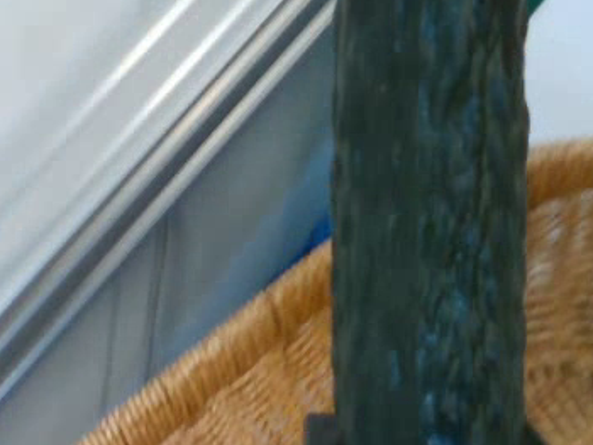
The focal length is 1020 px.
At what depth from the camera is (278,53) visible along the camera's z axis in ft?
1.829

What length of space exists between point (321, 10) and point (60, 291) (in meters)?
0.213

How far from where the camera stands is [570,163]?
34.3 centimetres

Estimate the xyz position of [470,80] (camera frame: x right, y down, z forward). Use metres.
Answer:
(0.023, -0.019, 0.140)

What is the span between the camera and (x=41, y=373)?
53.8cm

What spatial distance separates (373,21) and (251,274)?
588 millimetres

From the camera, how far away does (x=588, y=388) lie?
0.374 m

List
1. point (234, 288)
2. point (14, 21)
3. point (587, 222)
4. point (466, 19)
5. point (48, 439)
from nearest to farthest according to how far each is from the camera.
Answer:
point (466, 19), point (587, 222), point (14, 21), point (48, 439), point (234, 288)

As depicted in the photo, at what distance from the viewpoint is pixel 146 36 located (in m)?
0.537

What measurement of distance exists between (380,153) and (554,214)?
0.751ft

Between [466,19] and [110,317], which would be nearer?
[466,19]

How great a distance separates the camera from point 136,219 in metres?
0.519

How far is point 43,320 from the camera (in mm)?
494

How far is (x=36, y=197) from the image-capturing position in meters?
0.493

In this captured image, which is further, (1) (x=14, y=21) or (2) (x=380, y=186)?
(1) (x=14, y=21)

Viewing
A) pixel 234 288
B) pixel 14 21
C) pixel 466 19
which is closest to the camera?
pixel 466 19

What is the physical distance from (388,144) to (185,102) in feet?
1.255

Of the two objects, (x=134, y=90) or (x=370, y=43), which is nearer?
(x=370, y=43)

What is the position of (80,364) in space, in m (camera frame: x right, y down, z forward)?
(-0.122, 0.081, 0.571)

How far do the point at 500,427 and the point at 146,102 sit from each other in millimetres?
394

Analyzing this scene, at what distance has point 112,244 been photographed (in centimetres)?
50.9

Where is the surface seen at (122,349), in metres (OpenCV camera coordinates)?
(-0.107, 0.078, 0.621)

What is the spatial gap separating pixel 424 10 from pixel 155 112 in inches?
15.17
